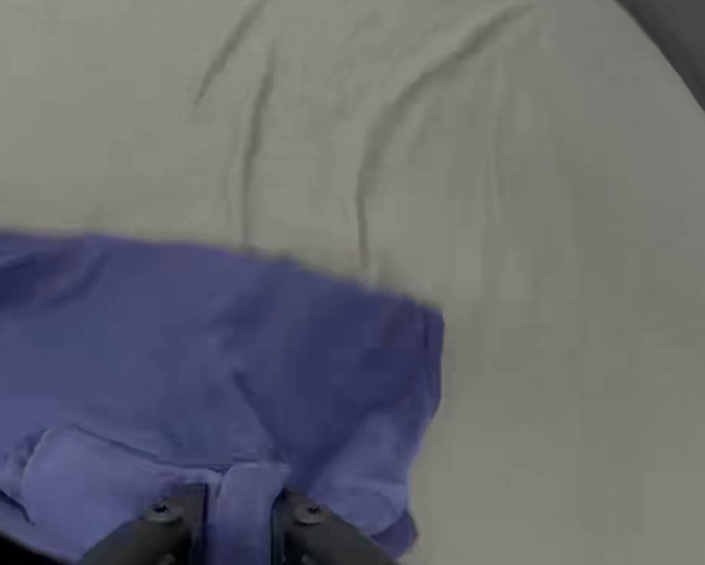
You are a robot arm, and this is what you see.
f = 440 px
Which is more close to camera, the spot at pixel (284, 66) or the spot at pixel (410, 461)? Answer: the spot at pixel (410, 461)
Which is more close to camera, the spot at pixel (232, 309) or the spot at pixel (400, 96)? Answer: the spot at pixel (232, 309)
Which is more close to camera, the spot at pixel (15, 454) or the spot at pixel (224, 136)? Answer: the spot at pixel (15, 454)
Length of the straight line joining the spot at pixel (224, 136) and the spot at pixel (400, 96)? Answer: about 174mm
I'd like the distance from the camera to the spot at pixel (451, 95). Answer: about 417mm
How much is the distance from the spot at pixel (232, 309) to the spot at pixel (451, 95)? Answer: about 316mm
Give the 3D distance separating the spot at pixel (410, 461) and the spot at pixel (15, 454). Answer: about 216mm
